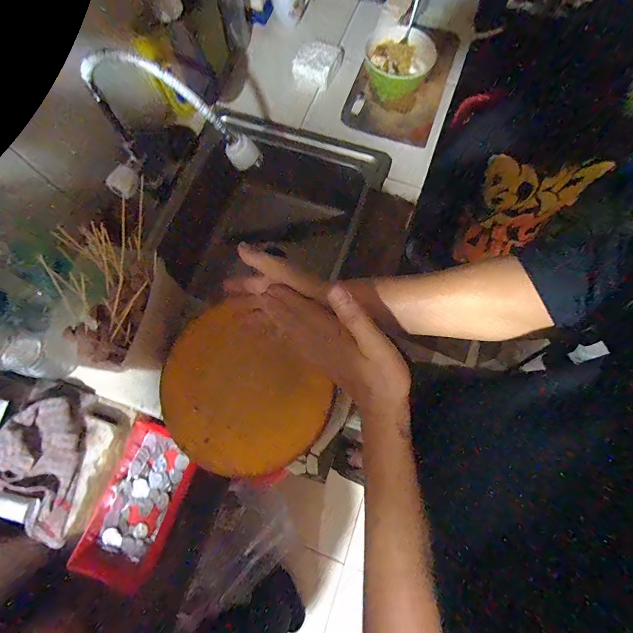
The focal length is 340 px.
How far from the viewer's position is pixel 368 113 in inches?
29.25

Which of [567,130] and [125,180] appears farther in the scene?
[567,130]

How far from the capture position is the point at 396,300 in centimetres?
33.8

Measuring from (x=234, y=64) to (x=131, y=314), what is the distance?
675 millimetres

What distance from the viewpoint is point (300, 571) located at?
3.909 ft

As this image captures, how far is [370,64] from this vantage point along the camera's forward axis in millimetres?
706

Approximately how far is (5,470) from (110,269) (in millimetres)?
333

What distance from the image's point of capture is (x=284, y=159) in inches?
29.47

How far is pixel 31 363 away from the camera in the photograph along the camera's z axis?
0.535m

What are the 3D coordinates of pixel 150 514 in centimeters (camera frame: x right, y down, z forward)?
(-29.7, 35.5, 60.3)

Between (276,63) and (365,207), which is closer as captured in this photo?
(365,207)

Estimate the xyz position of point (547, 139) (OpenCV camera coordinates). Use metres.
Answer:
(0.463, -0.355, 0.674)

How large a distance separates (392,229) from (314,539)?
111.2cm

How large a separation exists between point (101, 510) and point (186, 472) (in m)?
0.140

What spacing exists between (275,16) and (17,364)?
925 millimetres

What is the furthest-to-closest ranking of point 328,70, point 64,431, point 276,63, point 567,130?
point 276,63
point 328,70
point 567,130
point 64,431

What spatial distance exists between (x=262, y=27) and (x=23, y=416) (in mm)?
958

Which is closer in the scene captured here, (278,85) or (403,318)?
(403,318)

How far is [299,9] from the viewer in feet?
2.659

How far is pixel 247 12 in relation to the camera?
2.584ft

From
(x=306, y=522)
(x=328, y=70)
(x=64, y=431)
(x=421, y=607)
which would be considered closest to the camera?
(x=421, y=607)

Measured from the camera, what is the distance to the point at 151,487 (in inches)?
24.18

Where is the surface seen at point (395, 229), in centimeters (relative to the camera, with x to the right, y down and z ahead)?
(17.6, -19.3, 75.0)
